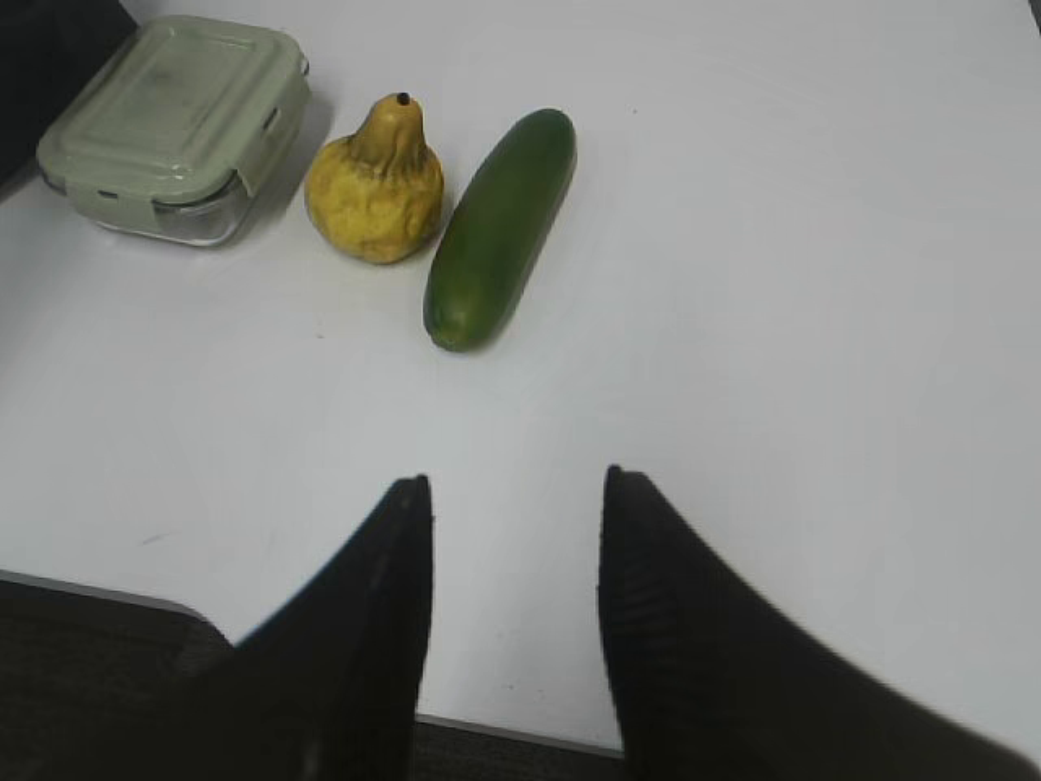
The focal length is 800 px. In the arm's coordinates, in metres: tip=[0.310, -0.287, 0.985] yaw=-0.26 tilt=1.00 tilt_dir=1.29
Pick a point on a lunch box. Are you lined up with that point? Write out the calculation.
Lunch box: at (176, 129)
Going straight down, the gripper lands at: (481, 740)
Offset right in the picture ≈ -0.158 m
Offset up in the picture ≈ 0.274 m
Picture right, in the arm's axes = (cos(yaw), sin(yaw)) = (cos(-0.26), sin(-0.26)) = (0.966, -0.257)
Picture up, in the arm's axes = (-sin(yaw), cos(yaw)) = (0.257, 0.966)
Move = offset right × picture right + offset up × picture up = -0.158 × (0.966, -0.257) + 0.274 × (0.257, 0.966) = (-0.082, 0.305) m
Target = tip + move = (0.310, -0.287) + (-0.082, 0.305) = (0.228, 0.018) m
Distance to move = √((-0.082)² + 0.305²) = 0.316 m
Lined up (within 0.02 m)? 0.316 ≥ 0.02, so no
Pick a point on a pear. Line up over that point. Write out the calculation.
Pear: at (376, 183)
Going straight down, the gripper lands at: (481, 740)
Offset right in the picture ≈ -0.057 m
Offset up in the picture ≈ 0.244 m
Picture right, in the arm's axes = (cos(yaw), sin(yaw)) = (cos(-0.26), sin(-0.26)) = (0.966, -0.257)
Picture up, in the arm's axes = (-sin(yaw), cos(yaw)) = (0.257, 0.966)
Move = offset right × picture right + offset up × picture up = -0.057 × (0.966, -0.257) + 0.244 × (0.257, 0.966) = (0.008, 0.250) m
Target = tip + move = (0.310, -0.287) + (0.008, 0.250) = (0.318, -0.037) m
Distance to move = √(0.008² + 0.250²) = 0.250 m
Lined up already (within 0.02 m)? 0.250 ≥ 0.02, so no
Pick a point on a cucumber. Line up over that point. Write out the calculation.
Cucumber: at (500, 225)
Going straight down, the gripper lands at: (481, 740)
Offset right in the picture ≈ 0.005 m
Offset up in the picture ≈ 0.233 m
Picture right, in the arm's axes = (cos(yaw), sin(yaw)) = (cos(-0.26), sin(-0.26)) = (0.966, -0.257)
Picture up, in the arm's axes = (-sin(yaw), cos(yaw)) = (0.257, 0.966)
Move = offset right × picture right + offset up × picture up = 0.005 × (0.966, -0.257) + 0.233 × (0.257, 0.966) = (0.065, 0.224) m
Target = tip + move = (0.310, -0.287) + (0.065, 0.224) = (0.375, -0.063) m
Distance to move = √(0.065² + 0.224²) = 0.233 m
Lined up already (within 0.02 m)? 0.233 ≥ 0.02, so no
